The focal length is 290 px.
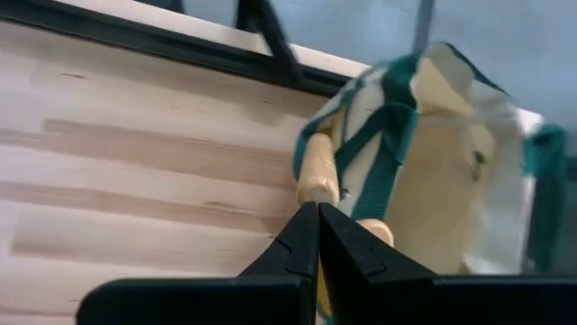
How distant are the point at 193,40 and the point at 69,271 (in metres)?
0.221

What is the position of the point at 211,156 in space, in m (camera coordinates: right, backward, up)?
(-0.076, -0.269, 0.006)

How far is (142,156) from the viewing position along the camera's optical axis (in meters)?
0.254

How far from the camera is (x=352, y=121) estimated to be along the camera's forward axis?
16.2 centimetres

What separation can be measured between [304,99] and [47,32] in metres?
0.221

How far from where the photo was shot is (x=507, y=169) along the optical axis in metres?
0.194

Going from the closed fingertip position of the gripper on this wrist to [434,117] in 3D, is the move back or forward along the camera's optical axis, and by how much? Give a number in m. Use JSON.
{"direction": "forward", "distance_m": 0.097}

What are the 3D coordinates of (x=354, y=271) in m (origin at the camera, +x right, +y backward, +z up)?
(0.013, -0.063, -0.023)

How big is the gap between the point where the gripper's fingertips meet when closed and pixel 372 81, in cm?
9.2

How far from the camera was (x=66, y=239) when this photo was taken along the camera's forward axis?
24.1 centimetres

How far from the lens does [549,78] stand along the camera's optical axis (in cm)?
141.9

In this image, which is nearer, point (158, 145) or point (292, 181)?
point (158, 145)

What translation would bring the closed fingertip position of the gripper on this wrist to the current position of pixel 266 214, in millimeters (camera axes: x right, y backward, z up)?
(-37, -173, -31)

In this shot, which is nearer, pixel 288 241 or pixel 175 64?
pixel 288 241

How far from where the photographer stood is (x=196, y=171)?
0.871 ft

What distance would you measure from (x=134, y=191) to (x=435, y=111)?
25.0 centimetres

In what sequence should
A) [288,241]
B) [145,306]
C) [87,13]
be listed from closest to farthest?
[145,306]
[288,241]
[87,13]

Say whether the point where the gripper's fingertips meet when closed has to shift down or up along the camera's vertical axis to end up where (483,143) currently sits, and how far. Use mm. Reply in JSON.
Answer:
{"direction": "up", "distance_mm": 32}

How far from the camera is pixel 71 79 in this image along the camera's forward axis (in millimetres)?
240

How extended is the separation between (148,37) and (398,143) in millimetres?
221

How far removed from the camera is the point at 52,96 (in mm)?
237

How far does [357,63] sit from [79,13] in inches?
9.58

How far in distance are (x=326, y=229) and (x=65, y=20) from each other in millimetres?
272

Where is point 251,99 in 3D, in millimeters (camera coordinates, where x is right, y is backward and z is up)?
(-41, -276, 60)

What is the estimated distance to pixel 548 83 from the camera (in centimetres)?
142.0

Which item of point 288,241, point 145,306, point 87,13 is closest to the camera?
point 145,306

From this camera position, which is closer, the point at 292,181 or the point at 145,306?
the point at 145,306
